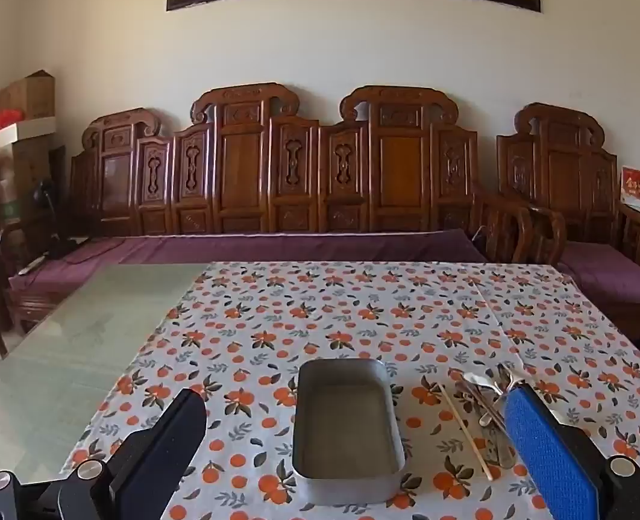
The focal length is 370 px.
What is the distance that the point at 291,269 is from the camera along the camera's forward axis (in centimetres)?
95.8

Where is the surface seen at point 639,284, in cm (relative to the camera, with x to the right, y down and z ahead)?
(116.1, 6.8, 97.9)

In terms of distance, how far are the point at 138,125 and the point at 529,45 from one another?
194.4 centimetres

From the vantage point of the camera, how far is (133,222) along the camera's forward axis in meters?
1.716

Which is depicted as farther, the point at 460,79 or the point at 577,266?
the point at 460,79

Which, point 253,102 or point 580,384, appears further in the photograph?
point 253,102

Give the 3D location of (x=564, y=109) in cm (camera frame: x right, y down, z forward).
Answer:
(114.7, -75.4, 138.8)

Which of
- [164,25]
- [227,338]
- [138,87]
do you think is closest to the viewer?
[227,338]

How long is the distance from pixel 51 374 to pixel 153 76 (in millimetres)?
1578

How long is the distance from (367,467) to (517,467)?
0.625 ft

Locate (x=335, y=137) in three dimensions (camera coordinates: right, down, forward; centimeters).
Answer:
(6.3, -54.1, 156.7)

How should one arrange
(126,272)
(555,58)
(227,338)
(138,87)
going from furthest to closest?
1. (138,87)
2. (555,58)
3. (126,272)
4. (227,338)

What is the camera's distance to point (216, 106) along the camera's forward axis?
158.3 centimetres

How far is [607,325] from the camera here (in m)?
0.628

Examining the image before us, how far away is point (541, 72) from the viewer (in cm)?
137.8

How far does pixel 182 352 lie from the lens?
628mm

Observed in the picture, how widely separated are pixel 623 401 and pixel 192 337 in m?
0.784

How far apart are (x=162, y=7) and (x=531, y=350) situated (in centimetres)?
208.7

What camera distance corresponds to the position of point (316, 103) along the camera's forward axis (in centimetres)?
157.6

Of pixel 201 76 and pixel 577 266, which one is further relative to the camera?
pixel 201 76

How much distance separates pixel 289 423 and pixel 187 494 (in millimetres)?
173

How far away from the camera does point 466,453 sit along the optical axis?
395 mm

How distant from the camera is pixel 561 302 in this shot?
740mm
